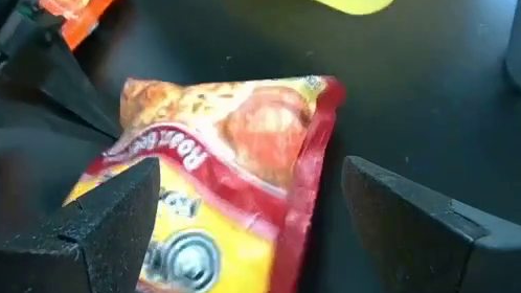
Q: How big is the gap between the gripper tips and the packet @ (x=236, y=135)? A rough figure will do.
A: 4 cm away.
